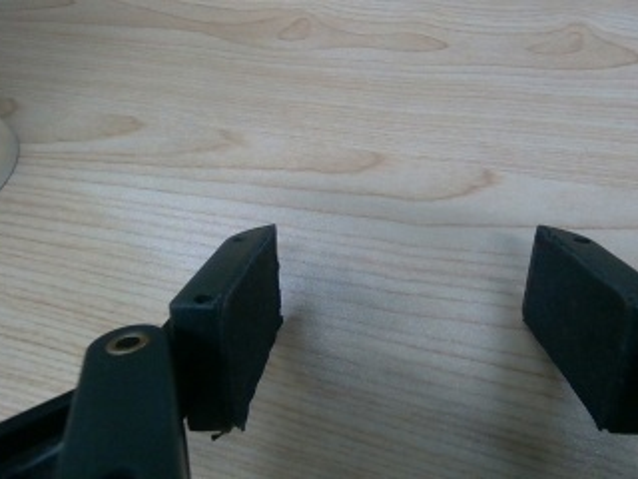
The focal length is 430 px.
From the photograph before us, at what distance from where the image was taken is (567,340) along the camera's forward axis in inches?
2.88

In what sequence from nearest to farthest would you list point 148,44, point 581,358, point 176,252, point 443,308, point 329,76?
point 581,358
point 443,308
point 176,252
point 329,76
point 148,44

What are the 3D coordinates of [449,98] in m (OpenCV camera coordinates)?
(0.044, -0.047, 0.140)

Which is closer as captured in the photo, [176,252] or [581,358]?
[581,358]

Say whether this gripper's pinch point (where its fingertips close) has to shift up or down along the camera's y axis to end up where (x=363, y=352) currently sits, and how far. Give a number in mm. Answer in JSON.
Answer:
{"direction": "down", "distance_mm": 20}

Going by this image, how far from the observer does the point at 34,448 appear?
6.6cm

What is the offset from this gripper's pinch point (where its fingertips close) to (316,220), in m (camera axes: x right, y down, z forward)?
(-0.020, -0.012, 0.013)

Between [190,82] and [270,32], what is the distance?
37mm

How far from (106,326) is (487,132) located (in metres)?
0.12

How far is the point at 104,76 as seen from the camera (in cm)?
17.0

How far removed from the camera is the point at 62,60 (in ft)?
0.59

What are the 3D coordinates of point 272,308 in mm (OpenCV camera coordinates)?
(-10, 15, 94)

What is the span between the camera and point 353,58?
15.7 centimetres

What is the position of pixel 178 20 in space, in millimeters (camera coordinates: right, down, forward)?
(-57, -90, 183)

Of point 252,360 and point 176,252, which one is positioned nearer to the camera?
point 252,360

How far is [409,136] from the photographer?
135mm

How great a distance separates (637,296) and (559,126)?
8.6 cm

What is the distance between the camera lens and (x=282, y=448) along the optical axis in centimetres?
9.5

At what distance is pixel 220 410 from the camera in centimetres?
7.0

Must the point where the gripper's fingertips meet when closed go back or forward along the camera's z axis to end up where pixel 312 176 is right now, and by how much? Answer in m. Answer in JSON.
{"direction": "forward", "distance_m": 0.021}

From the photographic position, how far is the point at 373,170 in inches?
5.11

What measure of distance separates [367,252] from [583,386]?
6.1 cm

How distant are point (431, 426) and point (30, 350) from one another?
10.1 centimetres

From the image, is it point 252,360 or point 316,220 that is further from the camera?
point 316,220

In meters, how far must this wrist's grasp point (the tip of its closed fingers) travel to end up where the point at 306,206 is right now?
0.03

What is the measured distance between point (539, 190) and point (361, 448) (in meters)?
0.08

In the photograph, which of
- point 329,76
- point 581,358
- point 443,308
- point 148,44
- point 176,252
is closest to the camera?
point 581,358
